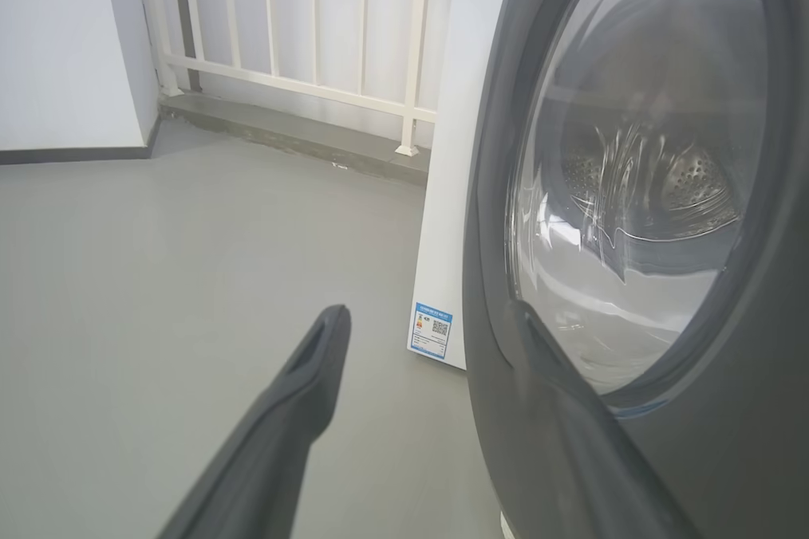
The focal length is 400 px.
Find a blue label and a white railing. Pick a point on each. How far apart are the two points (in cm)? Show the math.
Blue label: pixel (431, 330), depth: about 65.6 cm
White railing: pixel (315, 45), depth: about 129.5 cm
Offset in the image plane: about 89.4 cm
Depth offset = 129.5 - 65.6 = 63.9 cm
Straight-line distance = sqrt(offset in the image plane^2 + depth offset^2) = sqrt(89.4^2 + 63.9^2) = 109.9 cm
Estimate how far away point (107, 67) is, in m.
1.133
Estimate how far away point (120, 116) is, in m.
1.206
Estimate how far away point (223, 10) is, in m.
1.330
